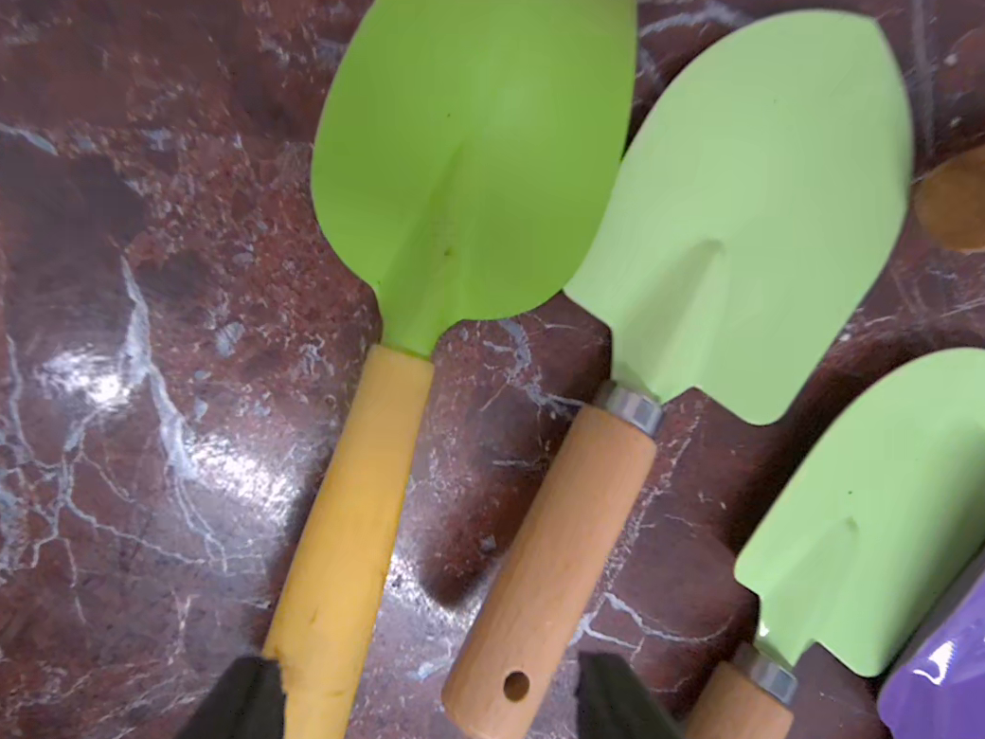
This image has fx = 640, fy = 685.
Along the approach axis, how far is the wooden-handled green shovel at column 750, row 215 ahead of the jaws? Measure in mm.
102mm
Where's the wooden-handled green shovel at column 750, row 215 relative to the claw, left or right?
right
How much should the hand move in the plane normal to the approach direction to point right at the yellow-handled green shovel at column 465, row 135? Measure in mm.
right by 9mm, then up by 58mm
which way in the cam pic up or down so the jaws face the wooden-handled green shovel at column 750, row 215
up
